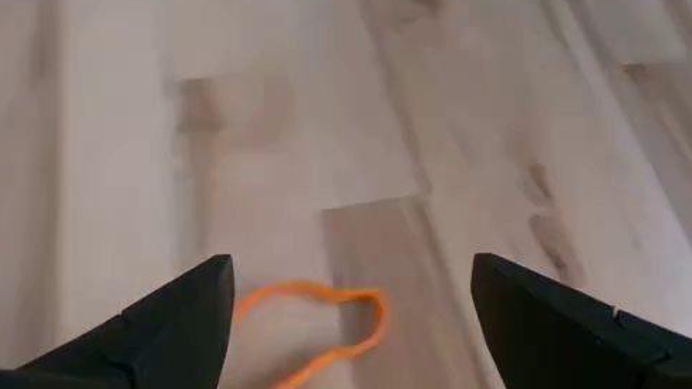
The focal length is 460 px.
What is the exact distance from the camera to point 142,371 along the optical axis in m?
0.059

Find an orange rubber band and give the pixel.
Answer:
[296, 340]

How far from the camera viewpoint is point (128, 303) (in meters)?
0.145

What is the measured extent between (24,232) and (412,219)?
135 mm

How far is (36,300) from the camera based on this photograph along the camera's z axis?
142 millimetres

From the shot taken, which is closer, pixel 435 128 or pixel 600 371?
pixel 600 371

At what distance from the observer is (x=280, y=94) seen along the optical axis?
7.10 inches

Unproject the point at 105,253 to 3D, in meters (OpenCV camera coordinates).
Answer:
(-0.081, 0.020, 0.150)

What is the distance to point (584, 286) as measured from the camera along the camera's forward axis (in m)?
0.164

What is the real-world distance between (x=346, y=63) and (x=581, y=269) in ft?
0.387

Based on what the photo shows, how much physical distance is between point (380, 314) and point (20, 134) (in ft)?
0.480

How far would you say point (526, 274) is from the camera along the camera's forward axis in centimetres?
9.5

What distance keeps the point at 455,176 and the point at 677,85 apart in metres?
0.111

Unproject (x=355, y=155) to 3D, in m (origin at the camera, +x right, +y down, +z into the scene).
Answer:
(0.003, -0.015, 0.174)

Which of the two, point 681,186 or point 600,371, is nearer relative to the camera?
point 600,371

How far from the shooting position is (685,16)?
0.717ft

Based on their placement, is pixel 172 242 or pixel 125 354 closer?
pixel 125 354

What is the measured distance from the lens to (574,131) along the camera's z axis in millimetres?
188
